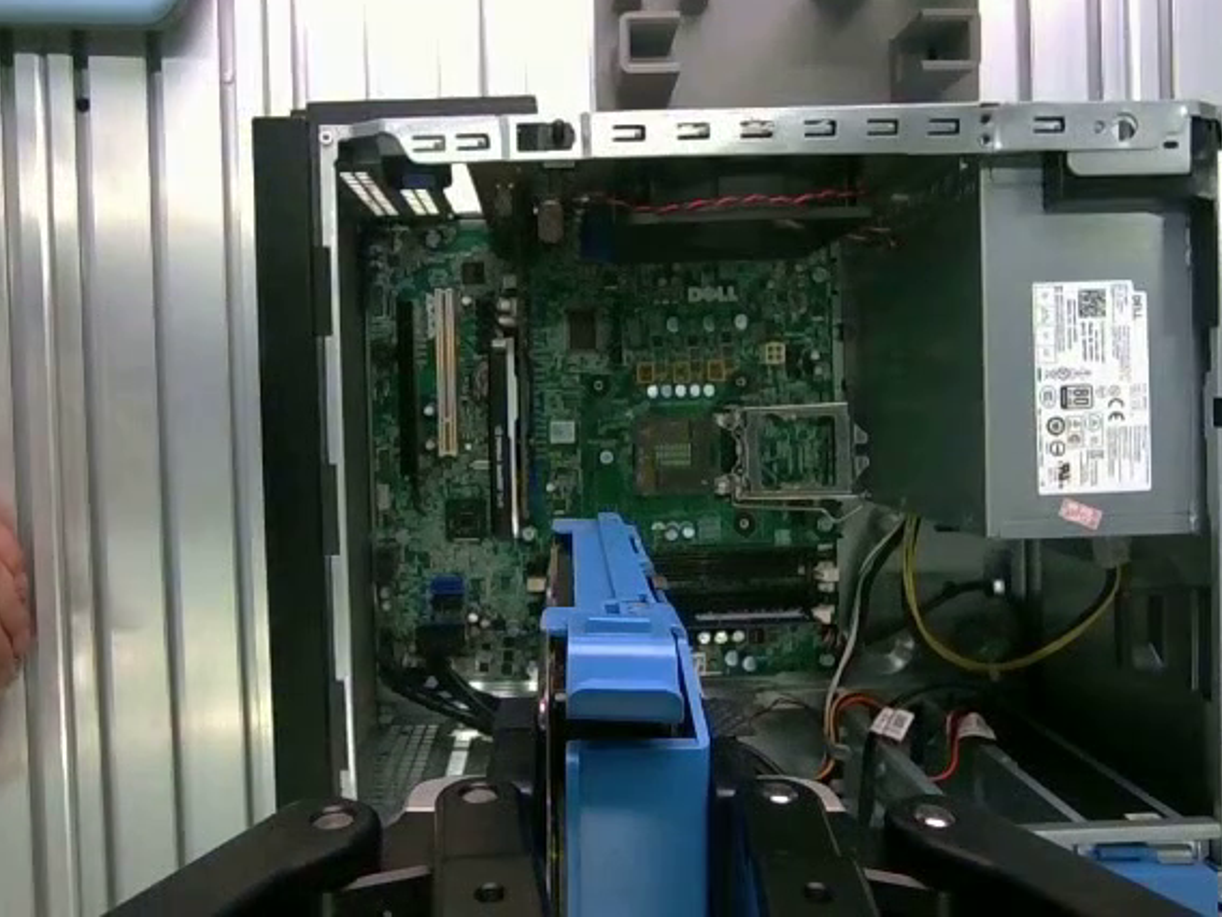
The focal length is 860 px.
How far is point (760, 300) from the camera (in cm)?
44.9
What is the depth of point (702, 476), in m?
0.45
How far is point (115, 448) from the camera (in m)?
0.47
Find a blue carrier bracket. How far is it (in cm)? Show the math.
Position in the image: (637, 754)
Edge pixels: (568, 722), (701, 711)
Apparent size = √((701 - 568)² + (722 - 711)²) = 133 px
True size ≈ 2.1 cm
Distance = focal length × true size / apparent size = 860 × 2.1 / 133 = 13.6 cm
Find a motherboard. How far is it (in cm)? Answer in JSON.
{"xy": [556, 379], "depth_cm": 44.9}
